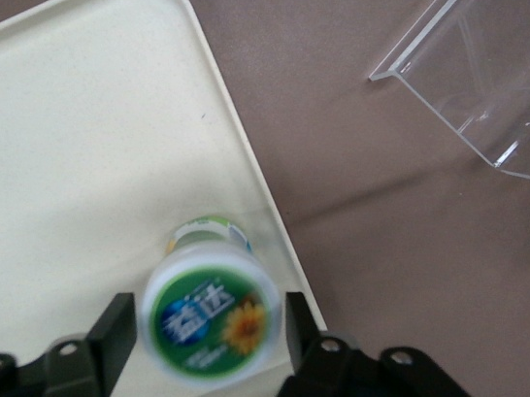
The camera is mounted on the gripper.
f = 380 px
lateral and vertical TCP move to the cream tray seen at (68, 166): left 8.9 cm; up 5.1 cm
horizontal and vertical end effector correction for the green gum seen at (208, 324): left 0.2 cm; down 0.6 cm
jaw tips to the cream tray seen at (68, 166) forward along the approach axis: 6.9 cm
